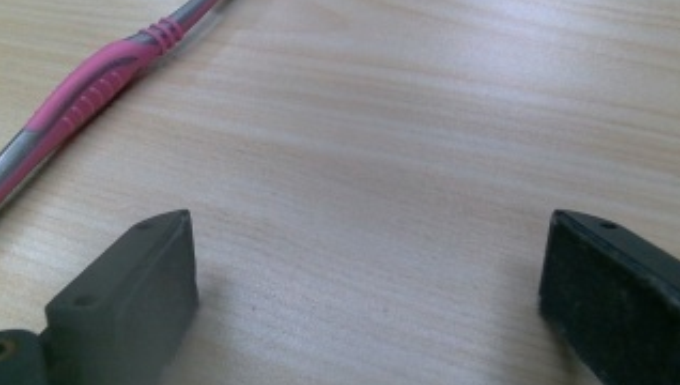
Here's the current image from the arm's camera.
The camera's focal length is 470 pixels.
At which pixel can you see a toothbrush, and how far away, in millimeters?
<56, 120>, 118 millimeters
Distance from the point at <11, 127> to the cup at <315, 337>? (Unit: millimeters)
No cup in view, so I can't say.
